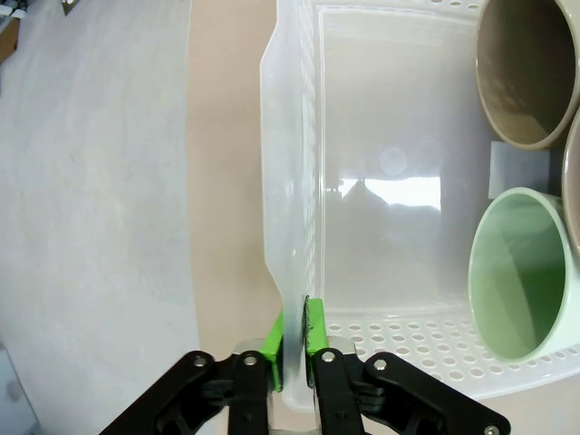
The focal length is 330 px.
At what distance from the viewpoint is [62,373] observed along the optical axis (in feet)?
4.116

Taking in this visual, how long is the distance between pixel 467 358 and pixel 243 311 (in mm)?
160

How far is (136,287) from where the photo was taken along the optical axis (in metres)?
1.063

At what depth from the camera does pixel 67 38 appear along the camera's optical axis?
959mm

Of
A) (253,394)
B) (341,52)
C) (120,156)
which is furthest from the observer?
(120,156)

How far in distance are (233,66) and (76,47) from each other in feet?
3.972

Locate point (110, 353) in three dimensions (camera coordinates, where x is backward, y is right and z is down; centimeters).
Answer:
(-115.3, -70.9, 53.1)

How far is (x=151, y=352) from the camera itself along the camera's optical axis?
3.642ft

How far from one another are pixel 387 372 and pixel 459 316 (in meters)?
0.143

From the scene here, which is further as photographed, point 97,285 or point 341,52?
point 97,285

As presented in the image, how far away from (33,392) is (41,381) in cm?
21.8

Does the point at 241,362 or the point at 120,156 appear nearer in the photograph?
the point at 241,362

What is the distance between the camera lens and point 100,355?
3.827 feet

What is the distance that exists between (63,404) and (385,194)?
1955 millimetres

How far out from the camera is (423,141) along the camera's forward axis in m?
0.195

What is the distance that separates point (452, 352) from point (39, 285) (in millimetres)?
1564

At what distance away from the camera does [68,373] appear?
4.077 ft

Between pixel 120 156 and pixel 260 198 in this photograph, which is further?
pixel 120 156

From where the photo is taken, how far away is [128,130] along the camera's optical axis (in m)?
0.973

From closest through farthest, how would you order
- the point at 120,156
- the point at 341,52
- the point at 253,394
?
1. the point at 253,394
2. the point at 341,52
3. the point at 120,156

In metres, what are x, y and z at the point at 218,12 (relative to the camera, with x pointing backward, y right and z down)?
(-0.205, -0.047, -0.157)

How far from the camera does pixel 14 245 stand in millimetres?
1164

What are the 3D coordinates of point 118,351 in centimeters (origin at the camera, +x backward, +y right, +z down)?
(-113.9, -65.9, 50.7)
